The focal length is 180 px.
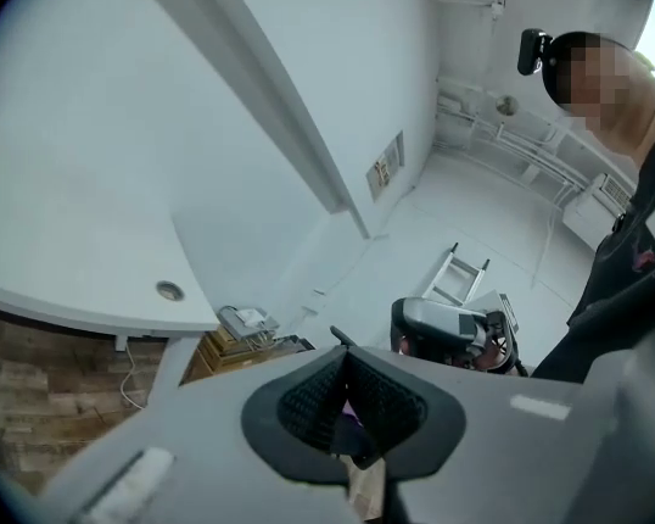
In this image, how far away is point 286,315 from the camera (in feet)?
5.597

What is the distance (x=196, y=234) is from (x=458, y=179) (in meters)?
2.609

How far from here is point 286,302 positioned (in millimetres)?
1614

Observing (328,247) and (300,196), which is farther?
(328,247)

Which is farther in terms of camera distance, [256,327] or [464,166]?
[464,166]

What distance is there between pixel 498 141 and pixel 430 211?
114.2 centimetres

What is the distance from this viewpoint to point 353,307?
6.296 feet

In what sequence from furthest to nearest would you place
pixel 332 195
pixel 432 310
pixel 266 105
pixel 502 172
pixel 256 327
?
pixel 502 172
pixel 332 195
pixel 256 327
pixel 266 105
pixel 432 310

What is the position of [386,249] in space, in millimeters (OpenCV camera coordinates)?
(649, -141, 1957)

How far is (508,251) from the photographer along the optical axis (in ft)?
4.766

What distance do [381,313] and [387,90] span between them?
1897 millimetres

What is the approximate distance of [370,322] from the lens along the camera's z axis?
6.015 ft

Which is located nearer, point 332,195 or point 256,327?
point 256,327

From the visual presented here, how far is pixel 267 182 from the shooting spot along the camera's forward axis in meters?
0.909

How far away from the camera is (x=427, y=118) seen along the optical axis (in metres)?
1.432

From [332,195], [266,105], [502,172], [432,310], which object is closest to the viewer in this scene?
[432,310]

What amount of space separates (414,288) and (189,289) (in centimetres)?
185.9

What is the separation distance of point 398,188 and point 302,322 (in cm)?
177.9

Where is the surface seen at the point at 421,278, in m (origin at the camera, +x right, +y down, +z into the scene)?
(0.975, 0.176, 1.764)

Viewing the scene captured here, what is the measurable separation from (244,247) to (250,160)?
0.491 metres

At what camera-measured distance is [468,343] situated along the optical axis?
0.129 m

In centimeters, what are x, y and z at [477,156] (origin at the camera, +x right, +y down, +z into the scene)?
(182.4, -129.9, 164.2)

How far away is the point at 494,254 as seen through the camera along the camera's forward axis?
1512mm
